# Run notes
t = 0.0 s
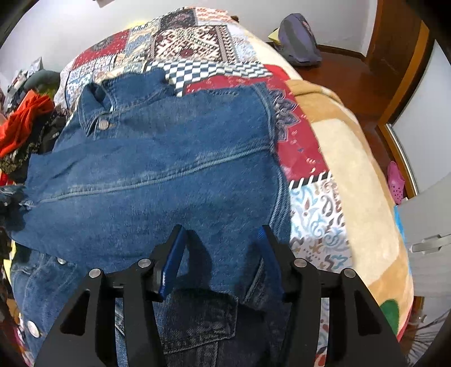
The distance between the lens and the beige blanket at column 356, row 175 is 14.5 cm.
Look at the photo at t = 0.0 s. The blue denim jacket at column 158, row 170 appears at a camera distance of 15.1 cm.
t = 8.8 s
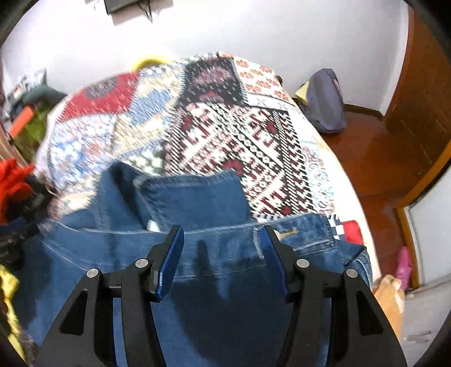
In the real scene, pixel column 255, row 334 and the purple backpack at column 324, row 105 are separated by 123.4 cm, point to point.
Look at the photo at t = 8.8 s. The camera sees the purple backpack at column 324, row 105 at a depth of 91.0 cm.
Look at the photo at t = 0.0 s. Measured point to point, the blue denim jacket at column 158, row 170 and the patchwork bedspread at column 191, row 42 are 41.6 cm apart.
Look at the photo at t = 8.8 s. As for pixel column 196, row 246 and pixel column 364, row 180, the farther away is pixel column 364, row 180.
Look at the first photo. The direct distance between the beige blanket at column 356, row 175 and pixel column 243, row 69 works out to 28.2 cm.
